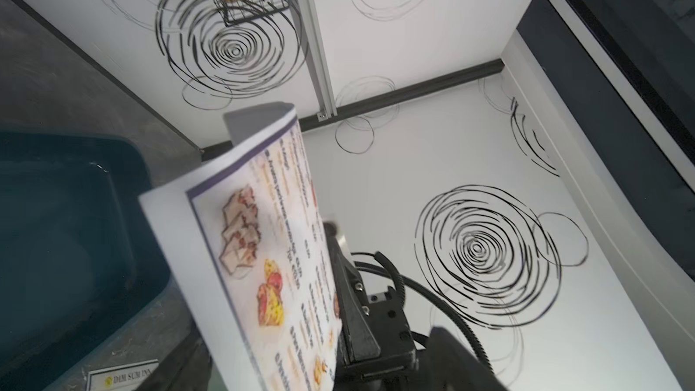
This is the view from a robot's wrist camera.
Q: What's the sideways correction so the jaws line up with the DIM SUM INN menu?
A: About 12 millimetres left, I think.
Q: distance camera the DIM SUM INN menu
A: It's 112 millimetres away.
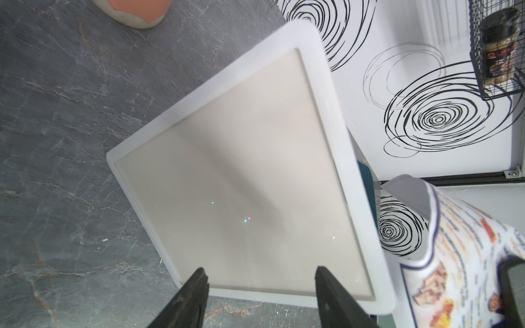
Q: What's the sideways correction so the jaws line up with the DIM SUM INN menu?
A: About 134 millimetres right, I think.
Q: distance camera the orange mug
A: It's 199 millimetres away.
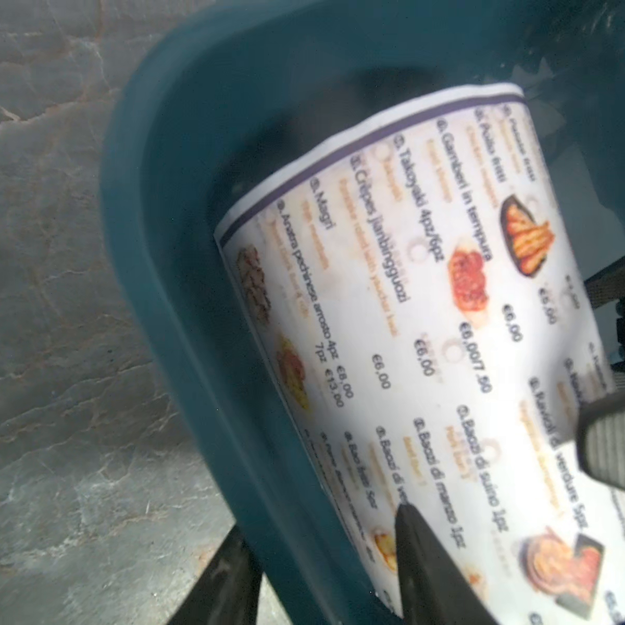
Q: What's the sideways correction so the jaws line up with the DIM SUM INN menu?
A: About 18 millimetres right, I think.
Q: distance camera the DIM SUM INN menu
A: It's 95 millimetres away.
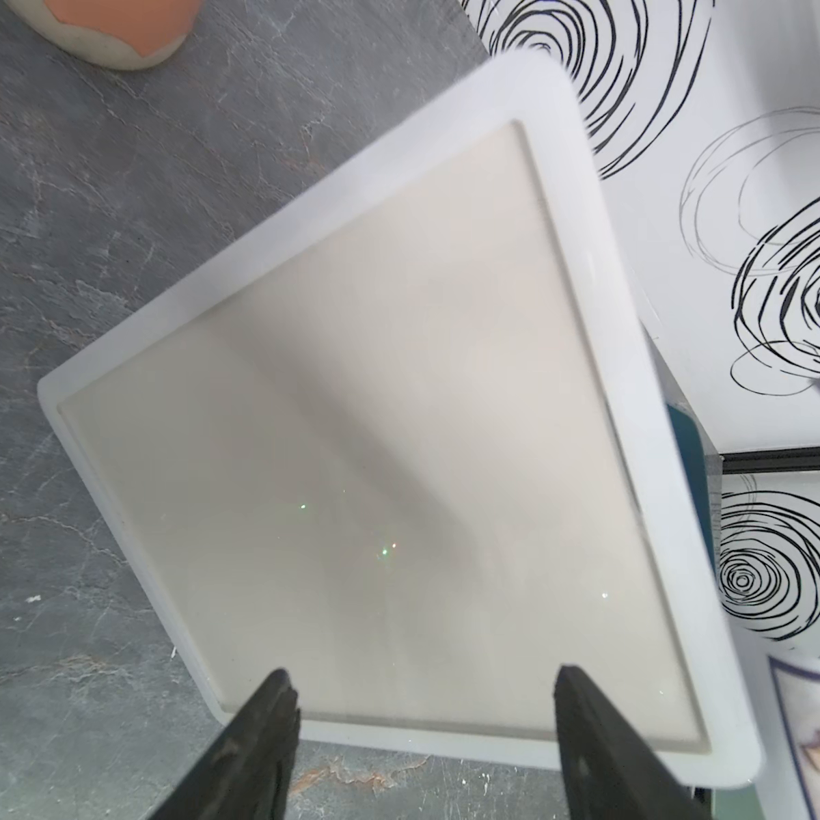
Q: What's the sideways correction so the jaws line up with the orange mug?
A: About 130 millimetres left, I think.
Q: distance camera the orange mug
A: It's 200 millimetres away.
